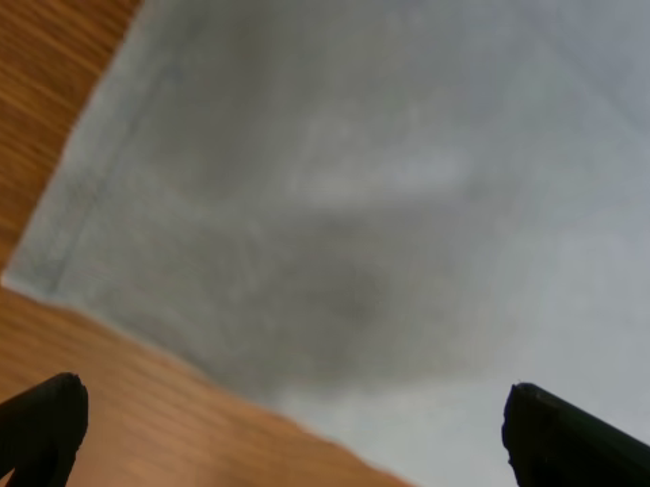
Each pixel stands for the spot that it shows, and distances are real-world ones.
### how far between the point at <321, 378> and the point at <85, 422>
About 0.086 meters

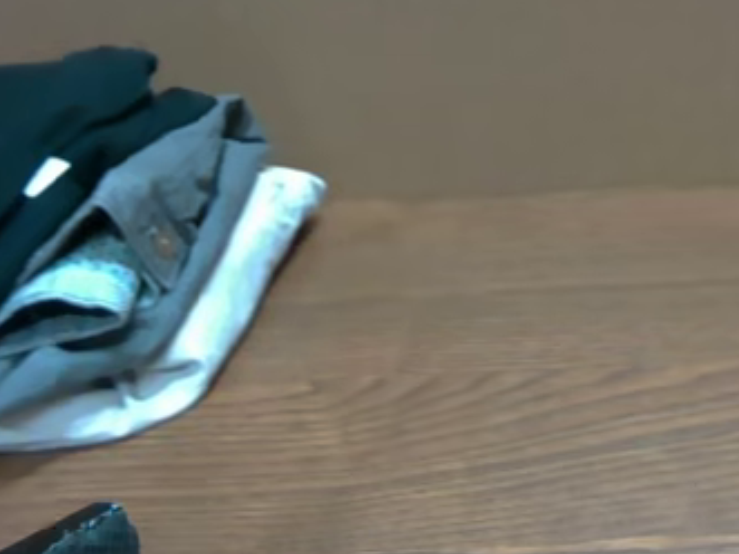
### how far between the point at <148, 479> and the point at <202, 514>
About 0.040 meters

